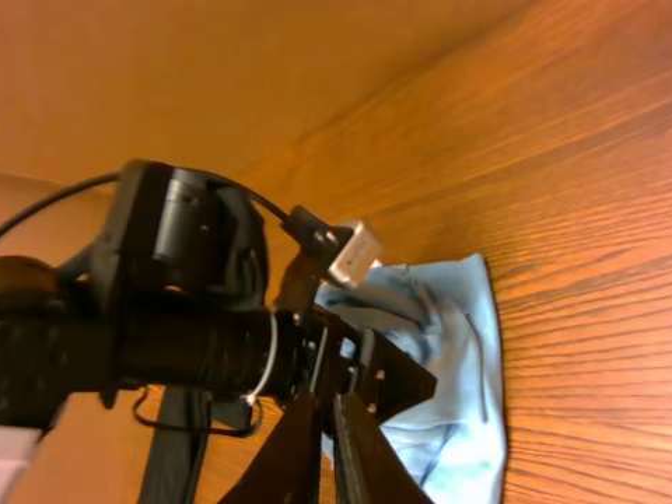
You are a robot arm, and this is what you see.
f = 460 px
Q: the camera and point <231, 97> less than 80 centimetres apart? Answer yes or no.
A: Yes
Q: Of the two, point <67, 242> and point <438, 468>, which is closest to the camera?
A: Point <438, 468>
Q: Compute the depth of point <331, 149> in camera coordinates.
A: 61.4 centimetres
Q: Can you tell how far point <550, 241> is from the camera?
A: 36.8 centimetres
